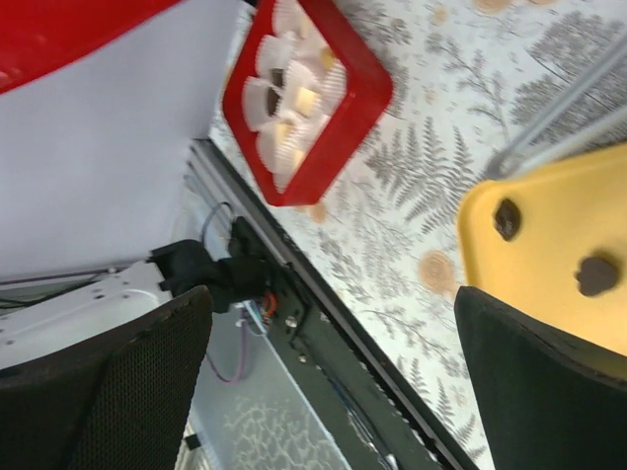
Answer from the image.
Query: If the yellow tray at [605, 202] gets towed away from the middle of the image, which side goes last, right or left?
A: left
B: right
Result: A: left
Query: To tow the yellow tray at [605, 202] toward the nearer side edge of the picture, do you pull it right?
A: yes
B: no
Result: A: yes
